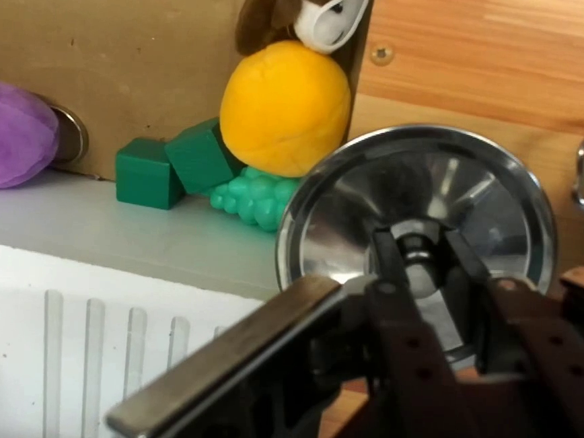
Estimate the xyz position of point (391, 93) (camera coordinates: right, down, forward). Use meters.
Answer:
(0.035, -0.045, 0.173)

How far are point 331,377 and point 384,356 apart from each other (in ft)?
0.104

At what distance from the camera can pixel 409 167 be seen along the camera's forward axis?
0.546 ft

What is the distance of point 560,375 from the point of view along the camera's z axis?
0.268 ft

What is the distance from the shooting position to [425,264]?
0.531 ft

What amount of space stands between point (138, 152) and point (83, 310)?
98mm

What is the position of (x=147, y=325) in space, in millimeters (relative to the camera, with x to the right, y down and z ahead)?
(-61, 46, 220)

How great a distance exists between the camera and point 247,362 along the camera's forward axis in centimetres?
9.7

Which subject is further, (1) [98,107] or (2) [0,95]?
(1) [98,107]

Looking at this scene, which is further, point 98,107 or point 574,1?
point 98,107

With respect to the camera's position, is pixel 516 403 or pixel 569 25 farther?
pixel 569 25

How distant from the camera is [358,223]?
177 mm

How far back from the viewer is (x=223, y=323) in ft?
0.693

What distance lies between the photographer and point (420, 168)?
0.545 feet

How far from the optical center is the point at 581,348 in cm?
8.9

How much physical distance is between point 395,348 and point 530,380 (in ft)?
0.083

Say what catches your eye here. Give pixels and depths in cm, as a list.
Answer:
- lid (434, 185): 16.7 cm
- yellow ball (285, 111): 21.6 cm
- worktop (495, 56): 16.2 cm
